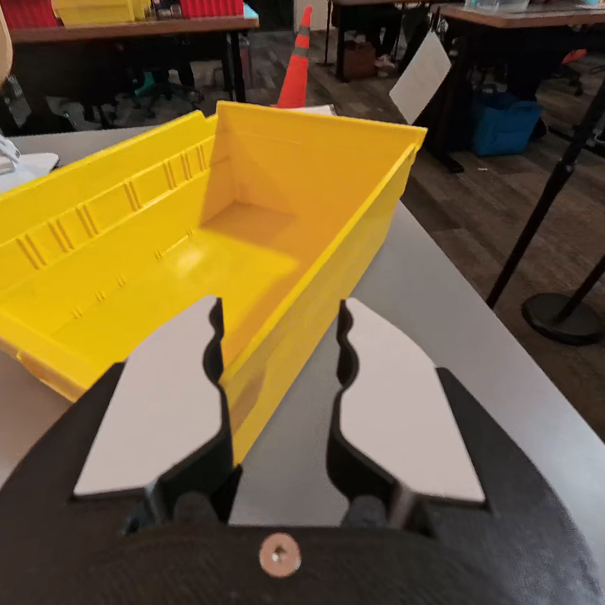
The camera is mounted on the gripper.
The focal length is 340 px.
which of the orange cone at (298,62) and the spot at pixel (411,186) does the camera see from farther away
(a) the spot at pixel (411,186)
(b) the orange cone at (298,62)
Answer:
b
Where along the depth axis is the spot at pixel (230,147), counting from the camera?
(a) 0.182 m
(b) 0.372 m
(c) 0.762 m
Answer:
b
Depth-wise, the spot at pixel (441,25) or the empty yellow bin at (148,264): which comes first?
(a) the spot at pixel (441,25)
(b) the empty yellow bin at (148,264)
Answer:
b
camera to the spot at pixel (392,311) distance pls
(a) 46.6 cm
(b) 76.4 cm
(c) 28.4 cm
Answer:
c
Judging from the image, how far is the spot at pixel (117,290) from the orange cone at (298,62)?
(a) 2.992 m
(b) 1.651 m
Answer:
a
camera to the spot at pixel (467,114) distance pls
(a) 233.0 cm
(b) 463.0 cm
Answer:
a
